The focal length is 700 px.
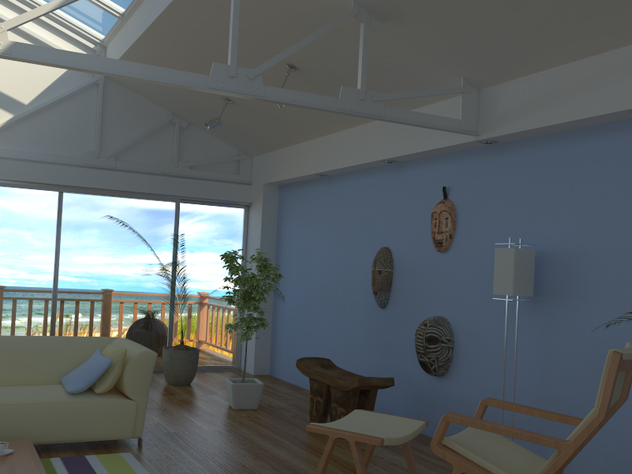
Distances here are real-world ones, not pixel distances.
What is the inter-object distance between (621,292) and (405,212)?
218cm

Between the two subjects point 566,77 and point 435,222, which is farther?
point 435,222

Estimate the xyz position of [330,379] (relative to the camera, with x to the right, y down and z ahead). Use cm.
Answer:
(11, 109, 533)

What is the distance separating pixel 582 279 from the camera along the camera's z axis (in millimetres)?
4289

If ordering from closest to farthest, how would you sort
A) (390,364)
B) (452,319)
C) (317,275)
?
(452,319), (390,364), (317,275)

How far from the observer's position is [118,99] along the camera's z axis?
7678 mm

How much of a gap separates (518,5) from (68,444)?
388 cm

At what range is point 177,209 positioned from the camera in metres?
7.93

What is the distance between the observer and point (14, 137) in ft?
23.5

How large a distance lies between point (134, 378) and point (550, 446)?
8.83 feet

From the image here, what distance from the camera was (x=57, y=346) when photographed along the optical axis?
16.4ft

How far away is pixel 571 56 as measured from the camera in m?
4.17

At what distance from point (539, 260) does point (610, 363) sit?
1.70 m

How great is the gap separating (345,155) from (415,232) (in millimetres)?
1116

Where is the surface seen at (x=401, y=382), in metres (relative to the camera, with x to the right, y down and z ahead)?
(0.70, 1.20, 5.81)

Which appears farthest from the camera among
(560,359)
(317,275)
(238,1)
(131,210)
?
(131,210)

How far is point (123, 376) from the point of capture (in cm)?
459

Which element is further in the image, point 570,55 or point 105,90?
point 105,90

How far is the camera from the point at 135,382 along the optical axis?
4.59 metres

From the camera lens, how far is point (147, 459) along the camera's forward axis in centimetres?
434

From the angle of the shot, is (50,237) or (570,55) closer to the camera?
(570,55)

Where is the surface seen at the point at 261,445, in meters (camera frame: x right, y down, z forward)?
(-0.38, 1.46, 4.87)

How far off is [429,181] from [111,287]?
3.81 metres
